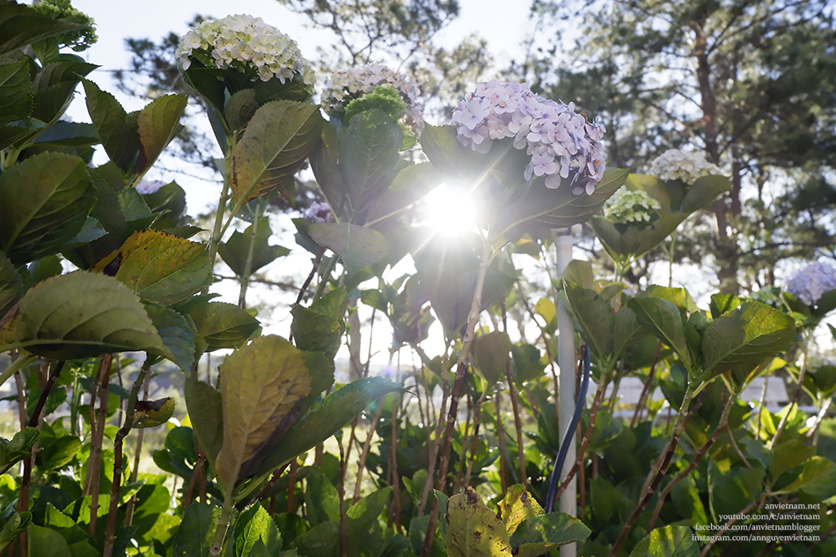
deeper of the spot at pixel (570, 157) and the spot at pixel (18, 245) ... the spot at pixel (570, 157)
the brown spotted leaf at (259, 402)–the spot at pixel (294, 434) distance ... 7.1 centimeters
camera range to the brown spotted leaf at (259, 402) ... 57.3 centimeters
